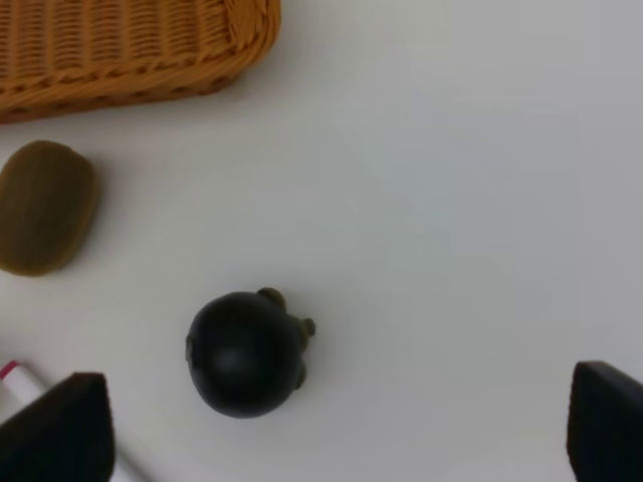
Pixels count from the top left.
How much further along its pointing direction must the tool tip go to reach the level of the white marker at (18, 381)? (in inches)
7.2 inches.
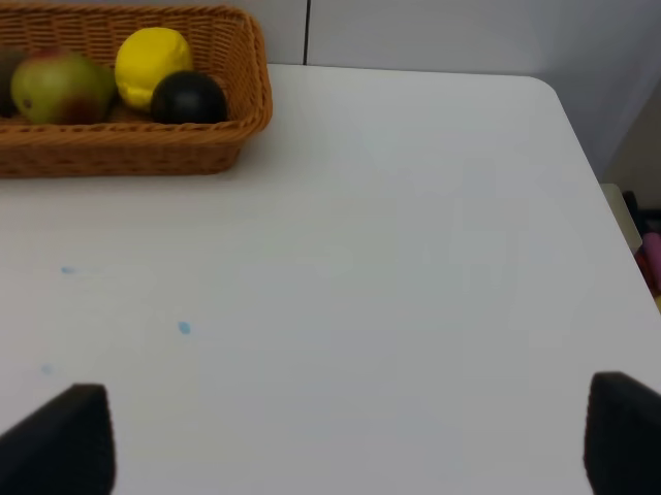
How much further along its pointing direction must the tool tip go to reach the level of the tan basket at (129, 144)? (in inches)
14.7 inches.
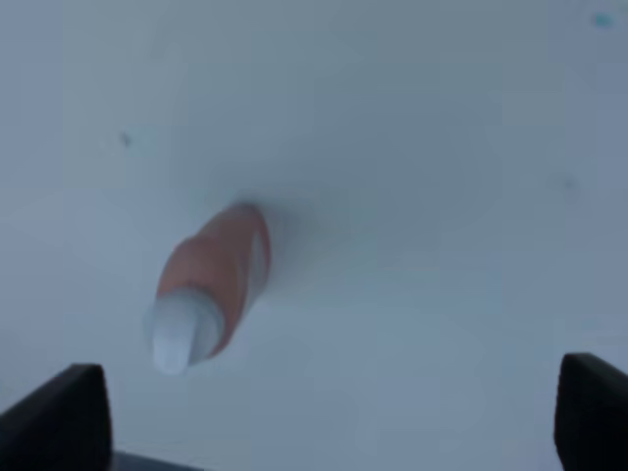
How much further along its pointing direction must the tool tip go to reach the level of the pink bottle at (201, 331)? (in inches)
3.5 inches.
